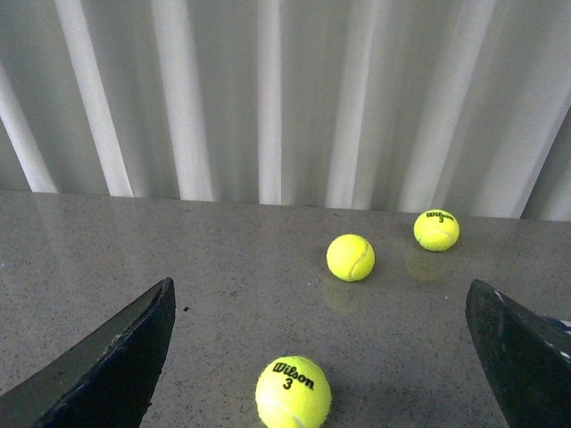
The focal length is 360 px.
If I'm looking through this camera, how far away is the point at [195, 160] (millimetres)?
About 654 mm from the camera.
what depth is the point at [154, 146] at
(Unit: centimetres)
It's 67.1 cm away.
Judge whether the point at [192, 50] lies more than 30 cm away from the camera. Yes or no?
yes
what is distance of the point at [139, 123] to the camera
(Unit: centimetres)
Its depth is about 64.2 cm.
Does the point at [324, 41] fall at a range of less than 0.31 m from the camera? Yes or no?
no
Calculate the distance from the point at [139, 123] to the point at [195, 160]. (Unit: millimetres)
About 119 mm, straight-line.
